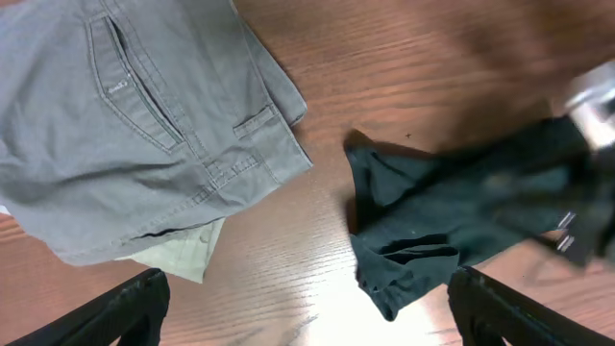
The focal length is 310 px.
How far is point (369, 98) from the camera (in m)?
0.359
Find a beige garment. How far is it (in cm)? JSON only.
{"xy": [180, 256], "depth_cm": 32.8}
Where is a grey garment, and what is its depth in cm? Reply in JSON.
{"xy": [152, 102], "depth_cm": 25.5}
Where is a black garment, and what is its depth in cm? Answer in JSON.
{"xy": [432, 230], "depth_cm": 32.1}
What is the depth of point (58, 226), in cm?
23.5
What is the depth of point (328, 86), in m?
0.358
